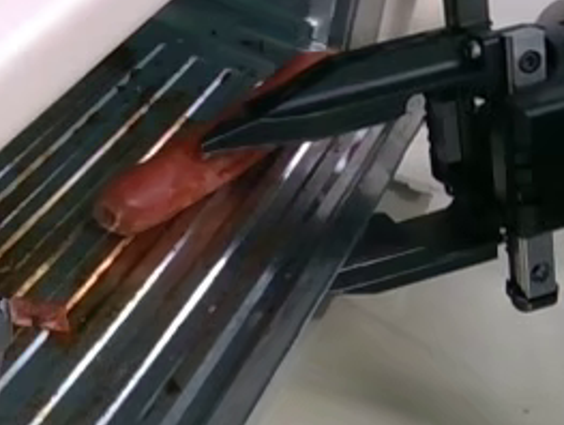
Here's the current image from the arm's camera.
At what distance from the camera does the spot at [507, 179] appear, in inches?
8.5 in

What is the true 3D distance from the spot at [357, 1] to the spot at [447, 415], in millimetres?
141 mm

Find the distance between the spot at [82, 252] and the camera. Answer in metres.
0.223 m

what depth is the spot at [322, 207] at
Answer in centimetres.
24.3 cm

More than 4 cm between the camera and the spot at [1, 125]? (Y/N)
Y

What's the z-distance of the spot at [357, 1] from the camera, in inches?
11.1 in

